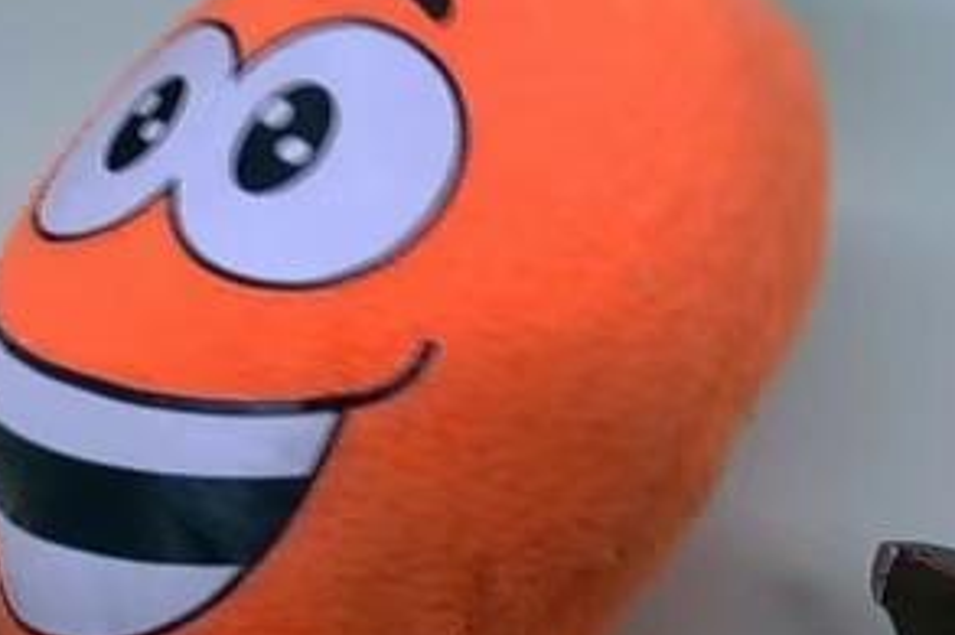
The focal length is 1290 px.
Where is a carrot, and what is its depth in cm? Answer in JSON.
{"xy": [382, 333], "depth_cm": 8.6}
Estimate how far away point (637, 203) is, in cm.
8.6
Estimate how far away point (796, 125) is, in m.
0.094
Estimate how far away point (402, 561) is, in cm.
8.4
